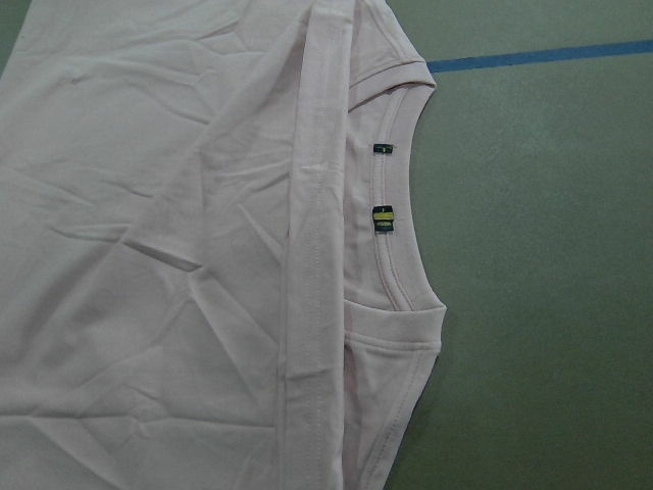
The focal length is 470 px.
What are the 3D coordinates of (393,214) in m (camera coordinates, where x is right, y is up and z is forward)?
(0.039, 0.017, 0.283)

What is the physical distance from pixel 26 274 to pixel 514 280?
0.30m

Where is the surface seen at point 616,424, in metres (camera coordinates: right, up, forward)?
(0.136, -0.085, 0.222)

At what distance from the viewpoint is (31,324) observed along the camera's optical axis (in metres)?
0.29

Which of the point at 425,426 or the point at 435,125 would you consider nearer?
the point at 425,426

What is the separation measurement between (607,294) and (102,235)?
0.998ft

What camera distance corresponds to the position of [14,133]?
1.193 feet

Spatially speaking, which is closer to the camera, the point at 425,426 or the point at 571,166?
the point at 425,426

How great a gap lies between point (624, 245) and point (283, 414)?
0.669 ft

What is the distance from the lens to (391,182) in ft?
0.96

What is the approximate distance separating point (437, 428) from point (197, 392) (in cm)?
12.9

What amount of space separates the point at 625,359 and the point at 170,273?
0.835 ft

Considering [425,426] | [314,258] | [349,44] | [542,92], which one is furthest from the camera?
[349,44]

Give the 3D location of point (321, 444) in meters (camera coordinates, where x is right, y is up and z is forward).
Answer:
(-0.003, -0.100, 0.235)

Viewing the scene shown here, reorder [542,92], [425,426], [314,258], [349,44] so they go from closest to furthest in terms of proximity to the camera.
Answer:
[425,426] < [314,258] < [542,92] < [349,44]

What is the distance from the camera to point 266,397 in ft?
0.83

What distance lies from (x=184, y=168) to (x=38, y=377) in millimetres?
155

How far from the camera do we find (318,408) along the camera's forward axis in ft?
0.79

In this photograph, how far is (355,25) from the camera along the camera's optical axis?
35.3 centimetres

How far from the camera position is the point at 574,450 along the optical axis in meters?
0.22

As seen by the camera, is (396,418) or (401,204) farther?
(401,204)

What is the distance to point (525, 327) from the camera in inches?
9.69

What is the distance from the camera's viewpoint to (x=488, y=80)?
0.31 metres
